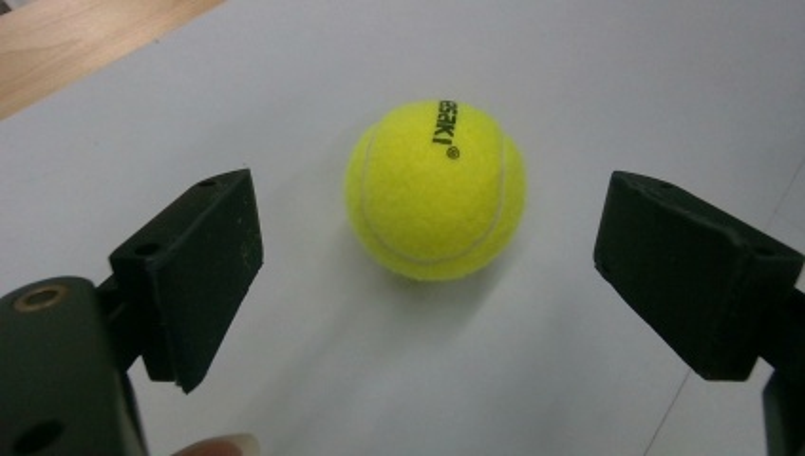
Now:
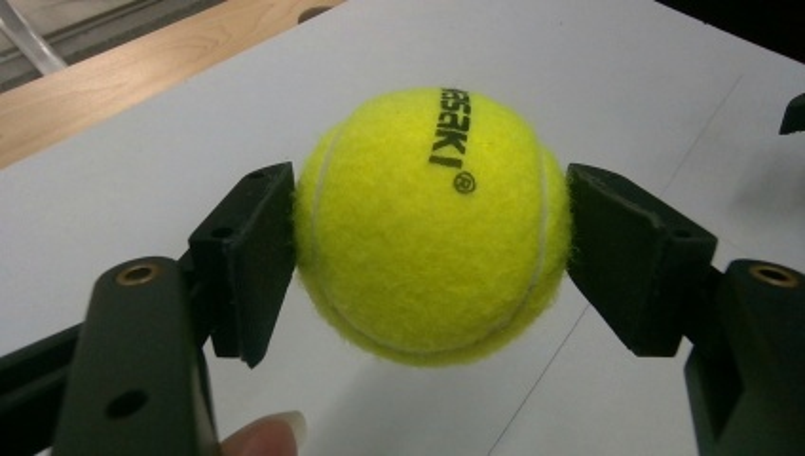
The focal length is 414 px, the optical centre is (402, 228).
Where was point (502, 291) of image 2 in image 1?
moved
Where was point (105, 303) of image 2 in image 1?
on the gripper
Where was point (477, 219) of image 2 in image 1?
moved
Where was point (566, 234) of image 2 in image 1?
moved
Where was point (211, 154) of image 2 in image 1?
[193, 148]
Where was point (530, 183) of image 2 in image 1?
moved
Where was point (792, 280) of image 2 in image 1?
on the gripper
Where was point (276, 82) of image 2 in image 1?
[275, 43]
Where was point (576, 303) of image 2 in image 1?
[676, 361]
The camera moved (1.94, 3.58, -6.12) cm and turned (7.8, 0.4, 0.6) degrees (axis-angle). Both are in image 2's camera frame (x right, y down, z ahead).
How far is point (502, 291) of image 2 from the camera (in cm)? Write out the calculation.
In image 1: it moved, so can't triangulate
Depth by eye ≈ 8.9 cm
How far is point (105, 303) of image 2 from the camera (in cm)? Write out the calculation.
In image 1: it moves with the camera, so can't triangulate
Depth by eye ≈ 6.7 cm
